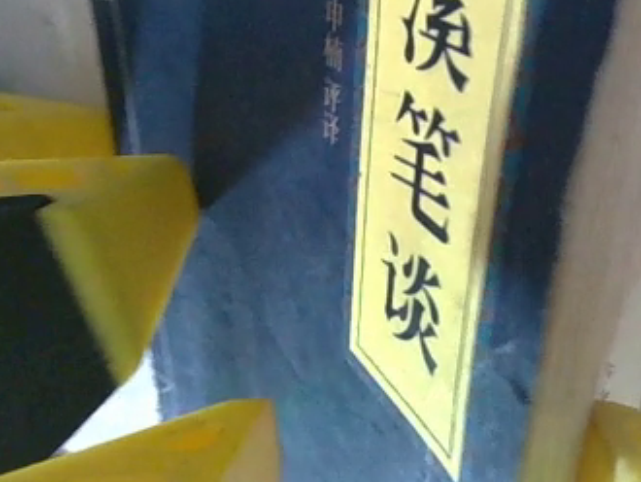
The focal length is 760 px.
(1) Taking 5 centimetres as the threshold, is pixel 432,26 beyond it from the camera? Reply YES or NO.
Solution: YES.
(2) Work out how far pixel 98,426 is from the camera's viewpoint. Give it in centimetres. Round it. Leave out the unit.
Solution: 25
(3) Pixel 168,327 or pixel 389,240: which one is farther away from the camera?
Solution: pixel 168,327
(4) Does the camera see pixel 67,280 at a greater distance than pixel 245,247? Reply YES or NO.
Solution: NO.
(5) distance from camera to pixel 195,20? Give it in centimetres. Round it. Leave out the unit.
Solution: 13
